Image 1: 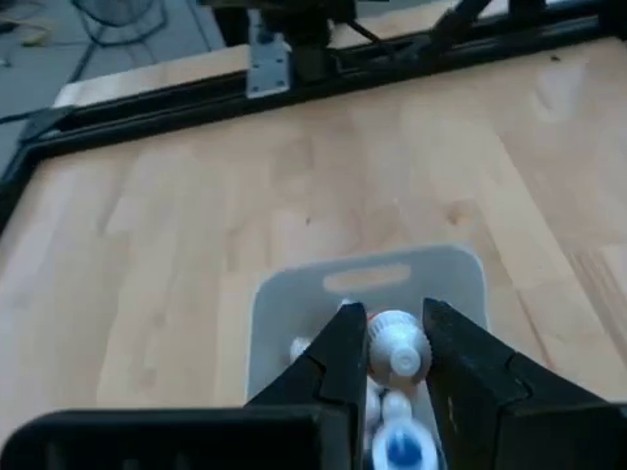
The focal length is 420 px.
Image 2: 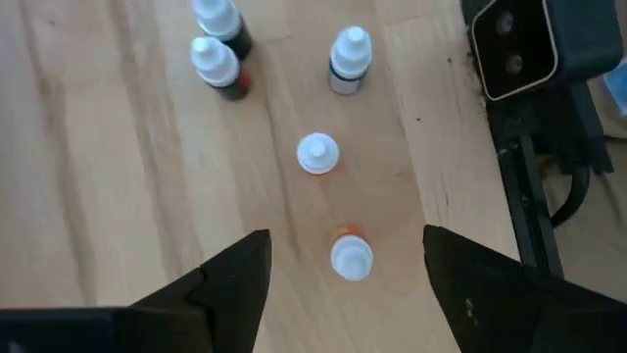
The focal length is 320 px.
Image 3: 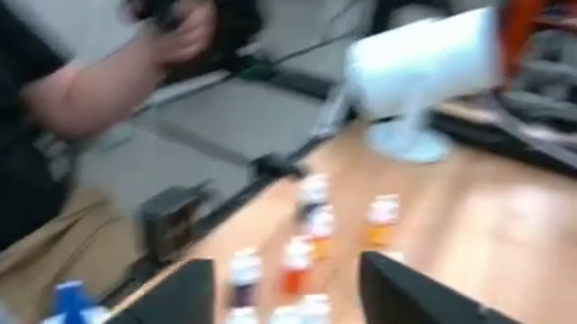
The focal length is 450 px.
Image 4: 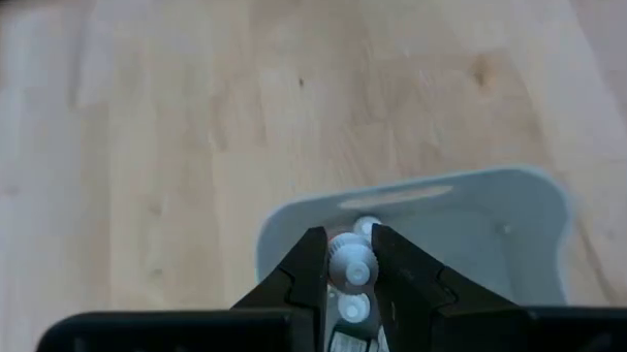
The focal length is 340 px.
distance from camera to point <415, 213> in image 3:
18.9 inches.
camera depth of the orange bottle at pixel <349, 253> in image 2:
5.0 inches.
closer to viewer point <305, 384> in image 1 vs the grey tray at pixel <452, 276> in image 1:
Point <305, 384> in image 1.
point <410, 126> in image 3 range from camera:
22.3 inches.
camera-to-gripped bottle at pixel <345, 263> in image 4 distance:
3.5 inches.
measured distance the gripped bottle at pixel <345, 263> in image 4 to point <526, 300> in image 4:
6.2 inches.
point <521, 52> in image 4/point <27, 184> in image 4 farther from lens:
Point <27, 184> in image 4.
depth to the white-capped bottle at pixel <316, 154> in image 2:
4.8 inches.
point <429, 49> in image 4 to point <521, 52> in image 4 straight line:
2.4 inches.
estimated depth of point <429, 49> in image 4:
9.5 inches.
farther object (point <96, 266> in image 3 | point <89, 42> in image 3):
Point <89, 42> in image 3.
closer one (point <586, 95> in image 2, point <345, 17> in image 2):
Point <586, 95> in image 2.
